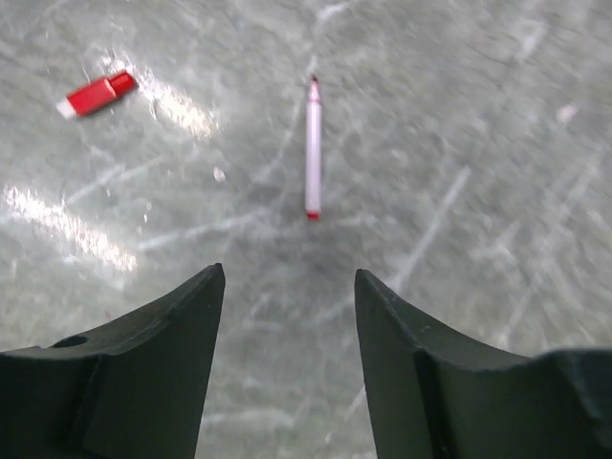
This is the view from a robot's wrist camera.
If this photo were rotated 90 degrees clockwise, would the red cap near (121, 83) be below or above the white pen near (313, 107)?
above

Suppose the red cap near (121, 83) and the white pen near (313, 107) swapped spots. In the image, which side of the red cap near (121, 83) would the white pen near (313, 107) then be on: left or right?
left

